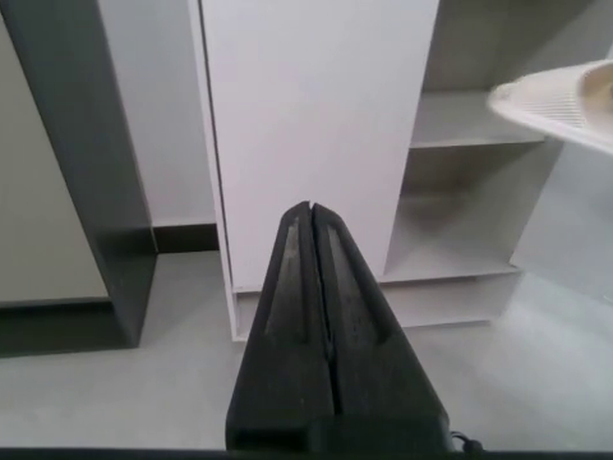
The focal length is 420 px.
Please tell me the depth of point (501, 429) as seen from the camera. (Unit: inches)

26.0

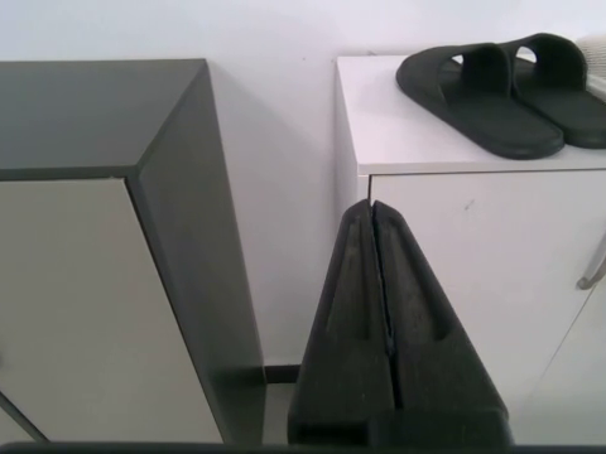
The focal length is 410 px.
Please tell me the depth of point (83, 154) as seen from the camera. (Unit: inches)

12.9

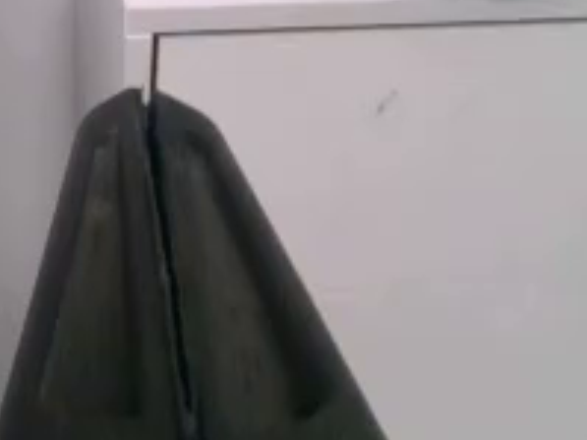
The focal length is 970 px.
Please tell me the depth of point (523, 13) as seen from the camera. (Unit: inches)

13.3

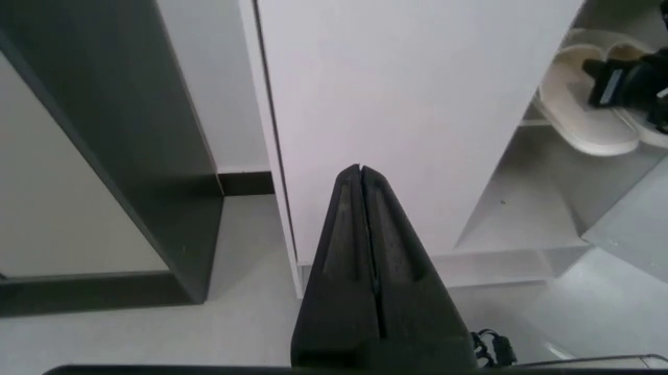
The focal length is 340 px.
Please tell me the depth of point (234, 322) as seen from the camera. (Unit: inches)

24.2

